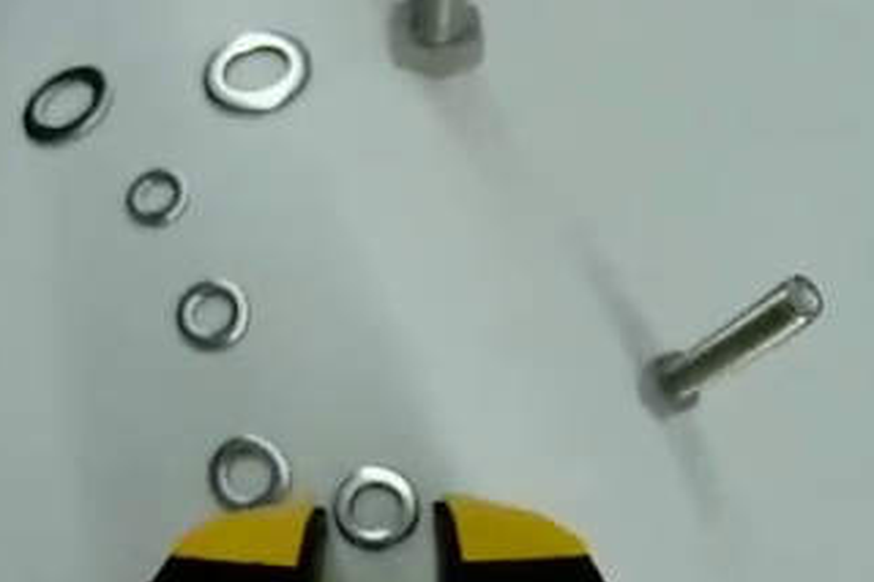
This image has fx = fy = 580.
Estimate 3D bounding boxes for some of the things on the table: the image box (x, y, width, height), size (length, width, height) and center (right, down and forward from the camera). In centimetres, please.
1. silver metal bolt: [653, 276, 172, 128]; [1.2, 0.9, 5.9]; [6.1, 1.4, 11.5] cm

